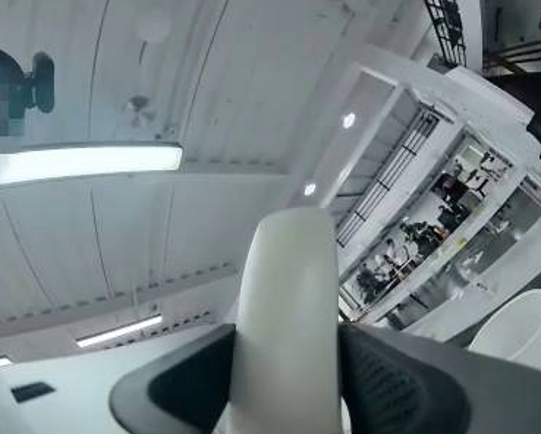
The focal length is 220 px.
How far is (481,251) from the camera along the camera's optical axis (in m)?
2.817

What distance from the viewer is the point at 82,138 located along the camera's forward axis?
1.258 meters

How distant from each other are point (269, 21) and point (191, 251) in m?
2.629

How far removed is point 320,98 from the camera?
207.7 centimetres

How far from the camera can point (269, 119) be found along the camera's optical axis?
6.876 feet

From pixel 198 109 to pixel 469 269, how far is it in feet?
14.194

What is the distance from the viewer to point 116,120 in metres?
1.334

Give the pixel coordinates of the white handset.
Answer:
(282, 386)

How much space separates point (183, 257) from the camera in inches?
110.91

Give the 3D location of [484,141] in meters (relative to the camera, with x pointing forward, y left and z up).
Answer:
(1.106, -1.474, 0.529)

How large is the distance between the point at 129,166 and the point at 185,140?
0.611 metres

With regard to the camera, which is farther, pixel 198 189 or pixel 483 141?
pixel 198 189

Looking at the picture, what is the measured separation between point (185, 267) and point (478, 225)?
3.174 metres

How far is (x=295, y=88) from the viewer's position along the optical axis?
6.515ft

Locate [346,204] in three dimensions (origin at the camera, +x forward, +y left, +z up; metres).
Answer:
(1.917, -0.683, 0.112)

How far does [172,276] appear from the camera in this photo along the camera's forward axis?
116.04 inches

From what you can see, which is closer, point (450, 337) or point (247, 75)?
point (450, 337)

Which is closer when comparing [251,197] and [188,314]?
[251,197]
